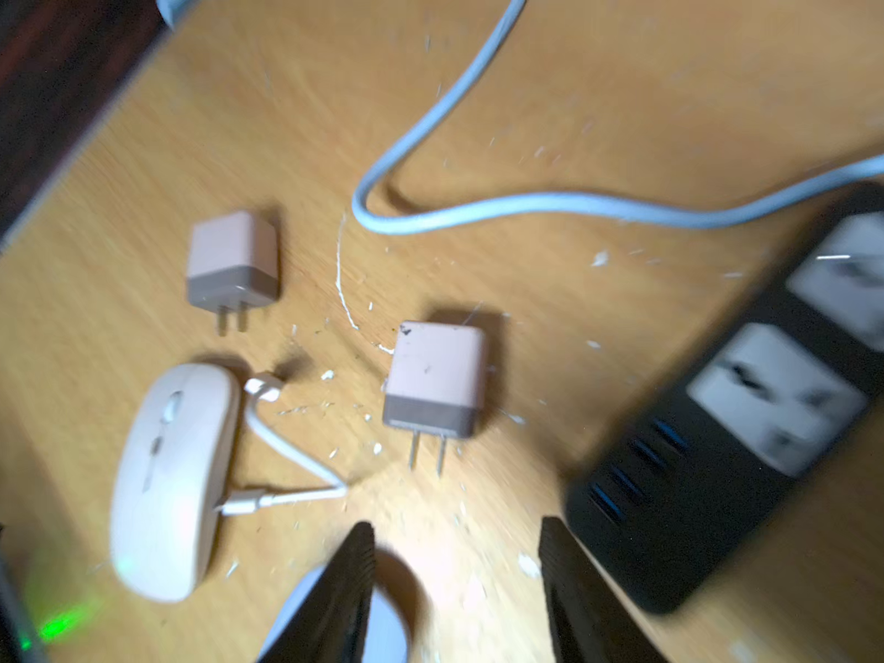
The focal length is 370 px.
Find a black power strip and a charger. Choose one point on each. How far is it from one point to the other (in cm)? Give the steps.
Black power strip: pixel (743, 460), depth ≈ 11.9 cm
Charger: pixel (436, 379), depth ≈ 15.4 cm
Offset in the image plane ≈ 10.2 cm
Depth offset = 15.4 - 11.9 = 3.5 cm
Distance = sqrt(offset in the image plane^2 + depth offset^2) = sqrt(10.2^2 + 3.5^2) = 10.8 cm
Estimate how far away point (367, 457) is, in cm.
18.3
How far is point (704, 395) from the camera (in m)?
0.13
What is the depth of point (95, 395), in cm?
23.6
